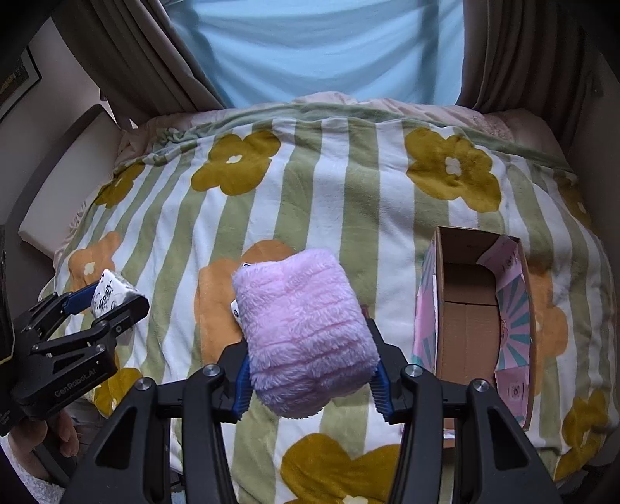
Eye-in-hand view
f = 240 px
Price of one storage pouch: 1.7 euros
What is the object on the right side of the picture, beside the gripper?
It is an open cardboard box.
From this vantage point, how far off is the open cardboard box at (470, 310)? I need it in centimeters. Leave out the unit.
33.4
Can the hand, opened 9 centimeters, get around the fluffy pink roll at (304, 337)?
Yes
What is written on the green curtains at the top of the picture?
The curtains are not green; they are greyish-brown.
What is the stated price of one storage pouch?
The stated price of one storage pouch is 1.7 euros.
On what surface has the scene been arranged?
A bed with a patterned cover.
